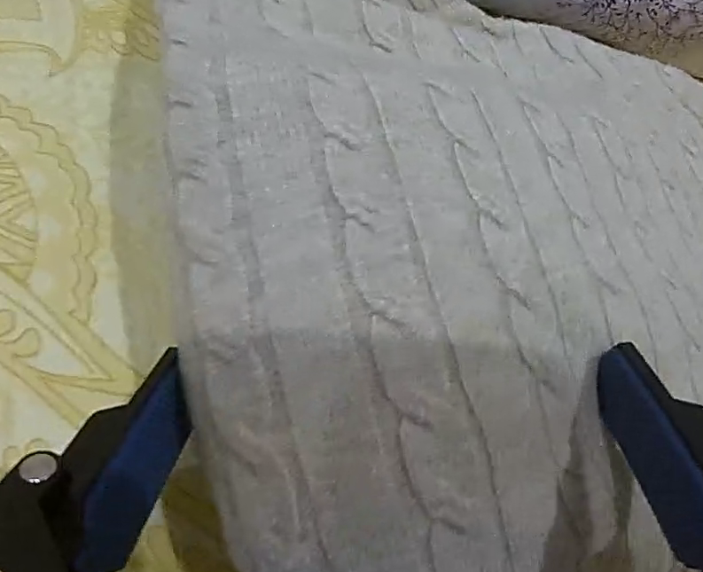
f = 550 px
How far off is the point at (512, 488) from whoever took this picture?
The camera is 103 mm from the point at (512, 488).

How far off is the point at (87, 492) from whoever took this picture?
The camera is 74 mm from the point at (87, 492).

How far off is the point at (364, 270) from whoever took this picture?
The camera is 112 mm from the point at (364, 270).

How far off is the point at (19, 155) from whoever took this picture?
The camera is 134 mm from the point at (19, 155).

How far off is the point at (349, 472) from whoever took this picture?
The camera is 97 mm from the point at (349, 472).

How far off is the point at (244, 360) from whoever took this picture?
The camera is 100 mm from the point at (244, 360).

